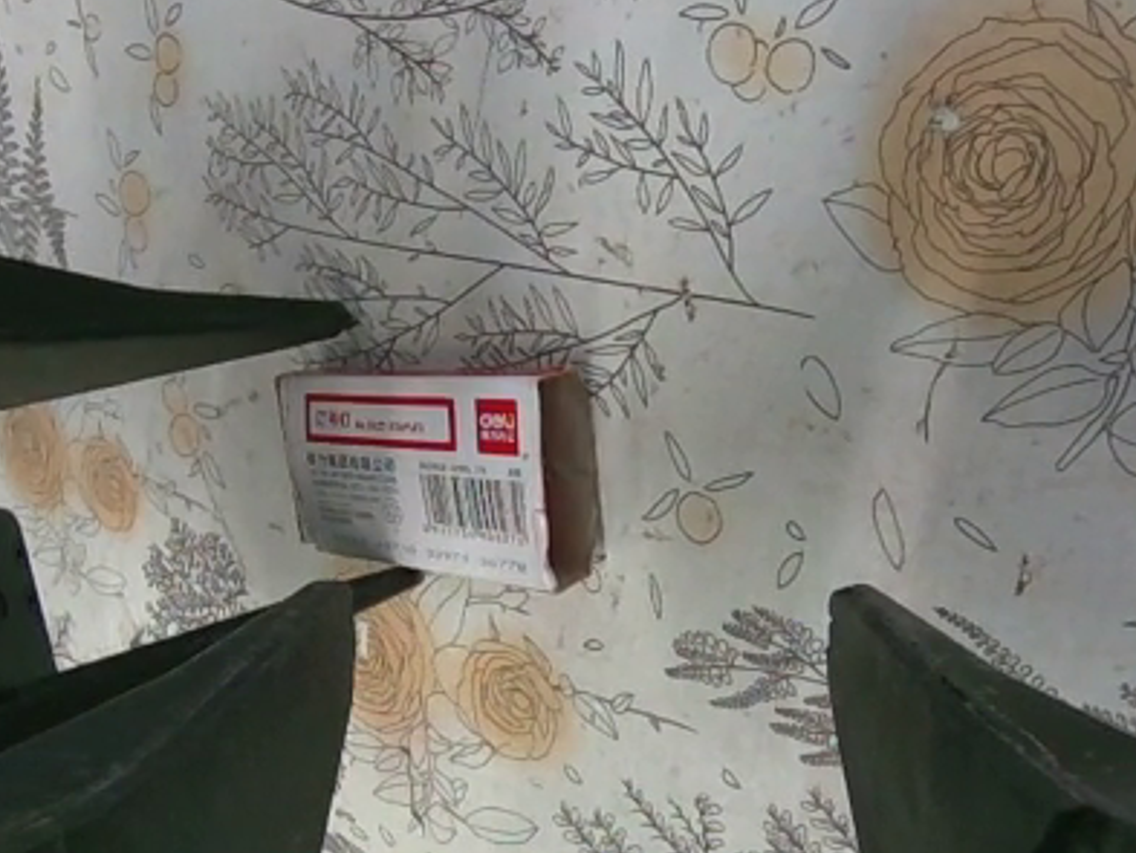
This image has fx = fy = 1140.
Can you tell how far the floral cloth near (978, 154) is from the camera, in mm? About 159 mm.
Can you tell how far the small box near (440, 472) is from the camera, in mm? About 209 mm.
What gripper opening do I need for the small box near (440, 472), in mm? Probably around 39 mm.
